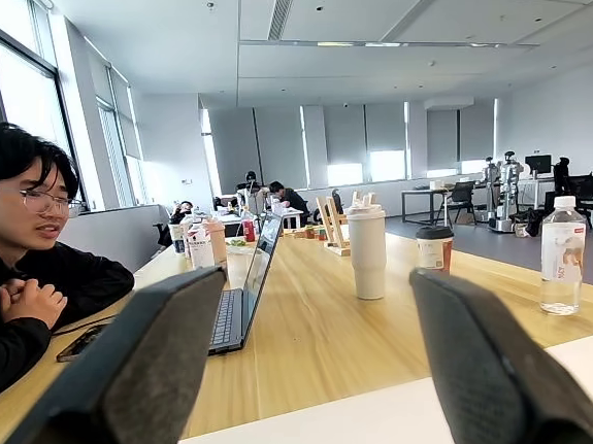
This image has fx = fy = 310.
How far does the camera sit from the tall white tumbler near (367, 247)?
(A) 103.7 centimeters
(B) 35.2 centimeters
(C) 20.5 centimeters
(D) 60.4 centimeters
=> (D) 60.4 centimeters
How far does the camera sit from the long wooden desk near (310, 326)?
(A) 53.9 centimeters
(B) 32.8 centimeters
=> (A) 53.9 centimeters
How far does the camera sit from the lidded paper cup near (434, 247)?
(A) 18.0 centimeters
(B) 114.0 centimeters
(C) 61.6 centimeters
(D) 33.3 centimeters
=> (C) 61.6 centimeters
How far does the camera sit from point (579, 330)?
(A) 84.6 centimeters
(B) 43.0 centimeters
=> (B) 43.0 centimeters
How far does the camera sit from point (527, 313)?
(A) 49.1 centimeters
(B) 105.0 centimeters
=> (A) 49.1 centimeters
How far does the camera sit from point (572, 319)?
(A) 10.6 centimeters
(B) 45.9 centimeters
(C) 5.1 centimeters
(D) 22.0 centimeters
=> (B) 45.9 centimeters
